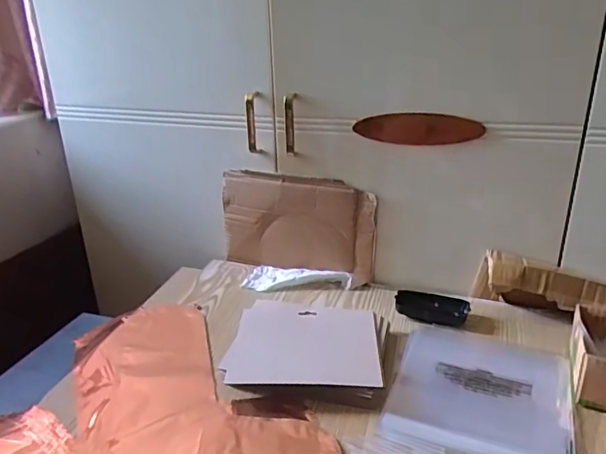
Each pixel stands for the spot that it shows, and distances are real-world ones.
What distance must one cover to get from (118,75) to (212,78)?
0.325 m

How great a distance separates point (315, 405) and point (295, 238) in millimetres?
364

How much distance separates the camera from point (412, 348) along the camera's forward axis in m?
0.719

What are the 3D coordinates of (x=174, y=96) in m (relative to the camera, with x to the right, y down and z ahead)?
(-0.364, -0.371, 1.436)

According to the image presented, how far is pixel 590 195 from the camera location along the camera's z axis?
2.498 feet

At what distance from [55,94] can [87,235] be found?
0.333m

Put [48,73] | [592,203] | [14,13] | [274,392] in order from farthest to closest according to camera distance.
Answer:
[14,13], [48,73], [592,203], [274,392]

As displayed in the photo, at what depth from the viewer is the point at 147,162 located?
4.414 feet

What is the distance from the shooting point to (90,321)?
83.6 cm

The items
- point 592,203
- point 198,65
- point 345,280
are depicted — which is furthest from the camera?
point 198,65

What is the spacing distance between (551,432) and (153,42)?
1.276 m

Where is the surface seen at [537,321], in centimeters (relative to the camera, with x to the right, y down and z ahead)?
(36.2, 14.6, 78.1)

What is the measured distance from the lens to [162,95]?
140.4 cm

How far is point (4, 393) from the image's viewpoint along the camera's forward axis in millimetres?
684

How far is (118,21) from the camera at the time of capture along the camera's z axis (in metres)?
1.271

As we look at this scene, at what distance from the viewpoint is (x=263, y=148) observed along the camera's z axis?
0.890 meters

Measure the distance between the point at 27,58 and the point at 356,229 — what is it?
0.971m

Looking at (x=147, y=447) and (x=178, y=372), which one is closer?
(x=147, y=447)

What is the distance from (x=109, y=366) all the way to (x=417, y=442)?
16.73 inches

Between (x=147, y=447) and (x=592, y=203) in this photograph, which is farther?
(x=592, y=203)

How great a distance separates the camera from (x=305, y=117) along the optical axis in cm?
83.8

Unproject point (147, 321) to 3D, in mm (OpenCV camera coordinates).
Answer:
(-250, 152, 812)

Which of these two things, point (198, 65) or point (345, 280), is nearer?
point (345, 280)
